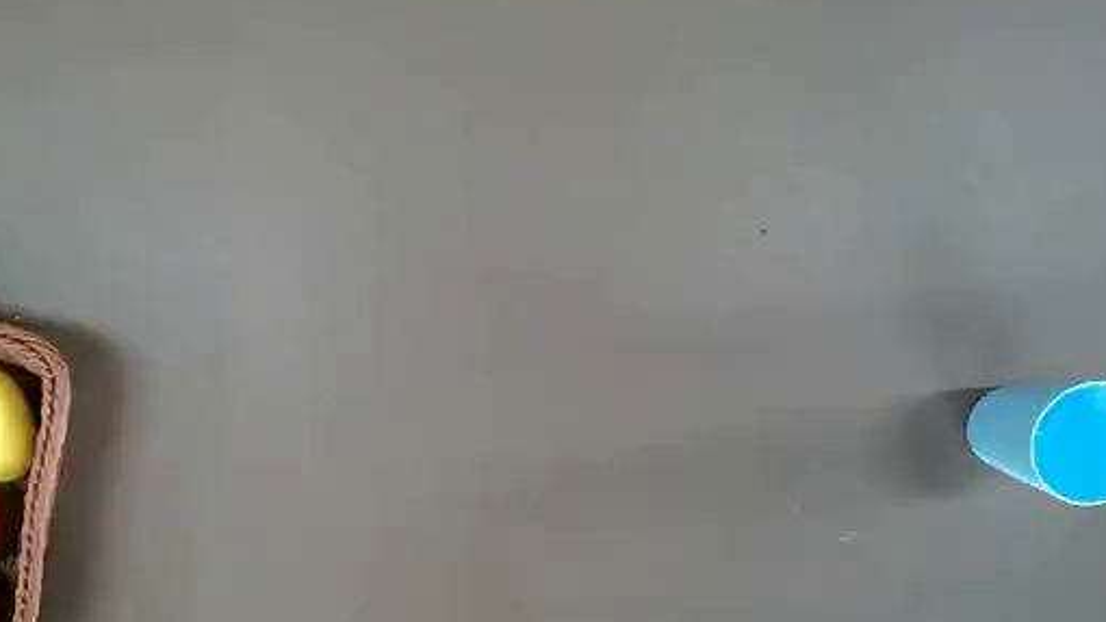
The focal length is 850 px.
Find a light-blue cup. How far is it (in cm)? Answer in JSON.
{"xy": [1059, 438], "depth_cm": 51.2}
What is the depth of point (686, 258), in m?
0.572
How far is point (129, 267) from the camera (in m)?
0.575
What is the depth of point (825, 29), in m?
0.549
